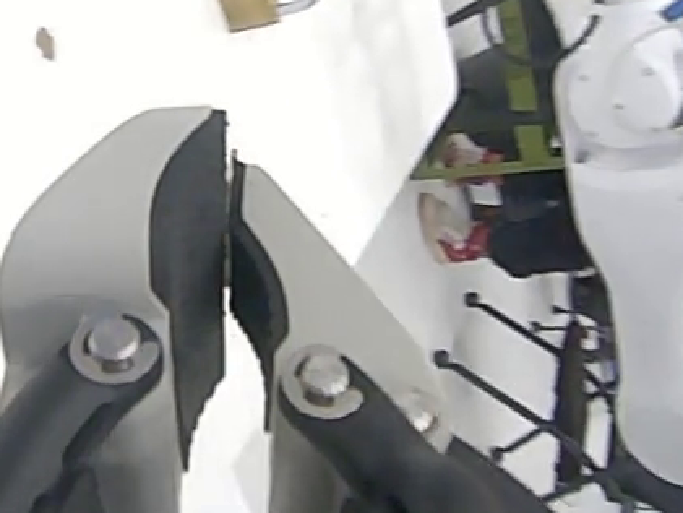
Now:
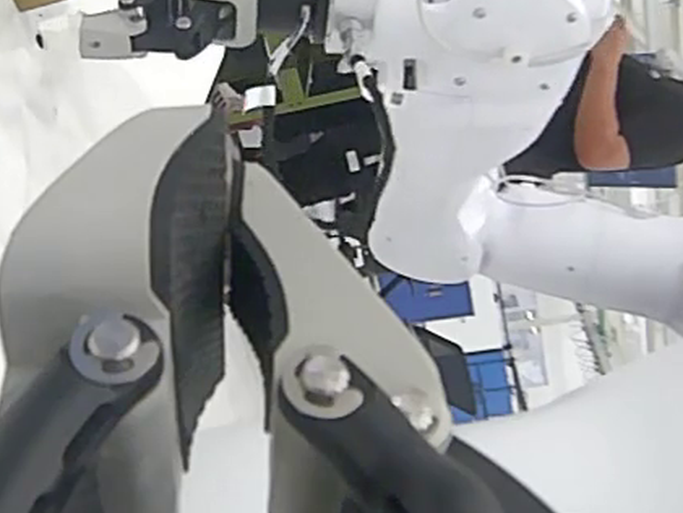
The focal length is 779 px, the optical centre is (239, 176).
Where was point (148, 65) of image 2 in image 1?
[364, 103]
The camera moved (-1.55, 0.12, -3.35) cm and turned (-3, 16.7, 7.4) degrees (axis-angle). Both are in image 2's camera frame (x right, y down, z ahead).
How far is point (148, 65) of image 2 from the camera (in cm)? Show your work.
Match in image 1: (364, 103)
Lens distortion: small
With the camera's turn undone = (364, 103) rotated by (3, -16.7, -7.4) degrees = (123, 61)
Parallax in x = 123 - 148 = -25 px
Pixels from centre = 123 - 239 = -116 px
Depth = (focal length * move right - pixels from centre * move ahead) / parallax = (779 * (-1.55) - (-116) * (-3.35)) / (-25) = (-1207.45 - 388.6) / (-25) = -1596.05 / (-25) = 63.8 cm
